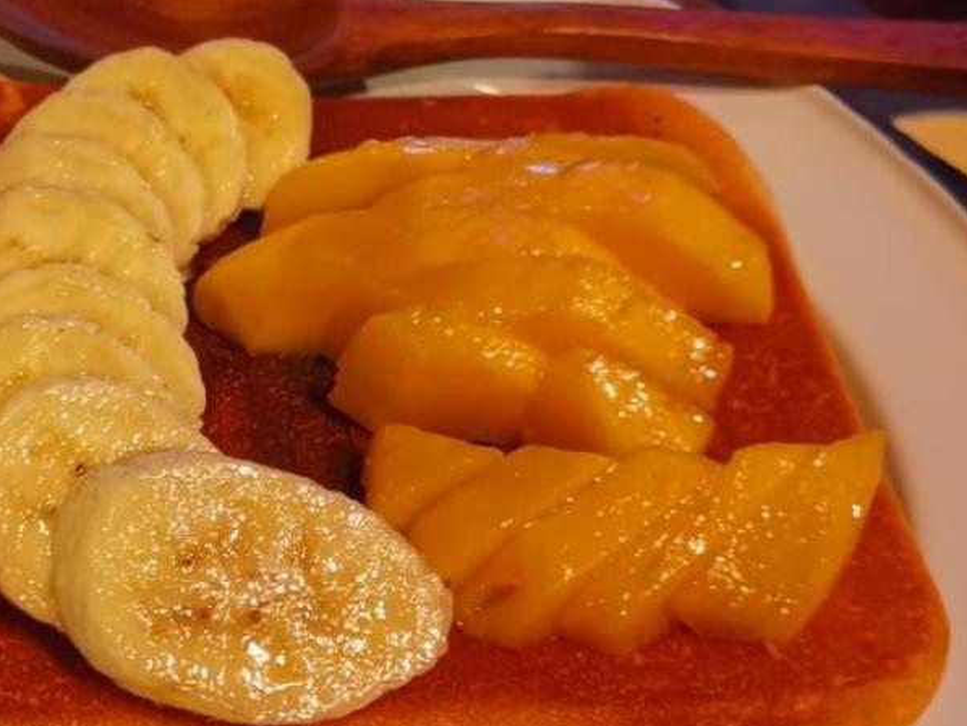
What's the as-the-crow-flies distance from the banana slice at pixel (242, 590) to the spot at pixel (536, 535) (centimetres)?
About 4.2 cm
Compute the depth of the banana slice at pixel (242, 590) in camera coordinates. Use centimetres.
About 28.6 cm
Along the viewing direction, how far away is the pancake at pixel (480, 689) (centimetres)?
About 29.6 cm
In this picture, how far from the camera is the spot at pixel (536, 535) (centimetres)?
About 29.8 cm
